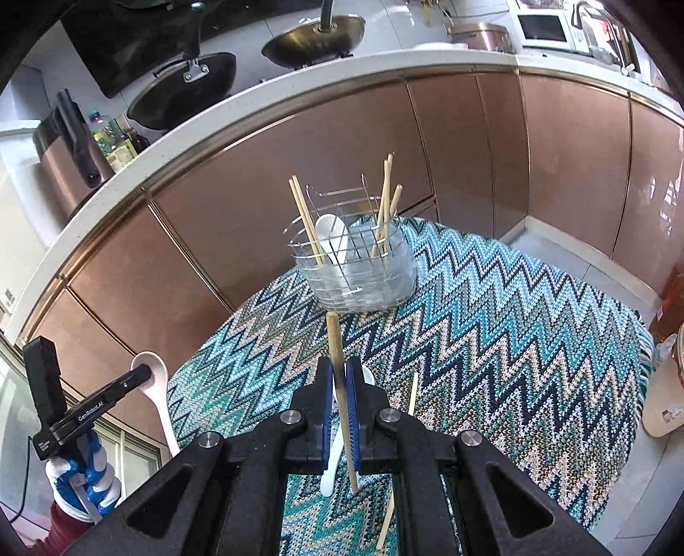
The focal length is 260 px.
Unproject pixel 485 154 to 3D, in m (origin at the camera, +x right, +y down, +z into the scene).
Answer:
(0.438, -0.387, 0.664)

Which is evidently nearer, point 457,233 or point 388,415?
point 388,415

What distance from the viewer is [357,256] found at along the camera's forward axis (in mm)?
302

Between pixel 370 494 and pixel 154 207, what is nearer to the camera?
pixel 370 494

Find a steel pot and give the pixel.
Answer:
(480,35)

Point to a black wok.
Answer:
(183, 91)

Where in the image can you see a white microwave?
[543, 27]

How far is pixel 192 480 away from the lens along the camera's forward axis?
45mm

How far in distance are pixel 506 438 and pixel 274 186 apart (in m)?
0.500

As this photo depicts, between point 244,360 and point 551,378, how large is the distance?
411mm

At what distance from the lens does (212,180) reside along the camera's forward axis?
389mm

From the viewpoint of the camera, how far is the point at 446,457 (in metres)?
0.061

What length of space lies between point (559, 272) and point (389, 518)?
1.253 feet

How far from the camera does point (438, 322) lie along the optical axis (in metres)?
0.312

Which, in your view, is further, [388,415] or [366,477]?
[366,477]

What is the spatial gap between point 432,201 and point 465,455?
2.215 ft

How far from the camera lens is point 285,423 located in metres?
0.071

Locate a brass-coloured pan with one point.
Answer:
[314, 40]

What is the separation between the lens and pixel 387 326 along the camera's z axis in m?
0.336

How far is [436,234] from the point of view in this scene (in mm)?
435

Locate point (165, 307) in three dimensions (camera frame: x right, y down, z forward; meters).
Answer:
(-0.352, 0.053, 0.439)
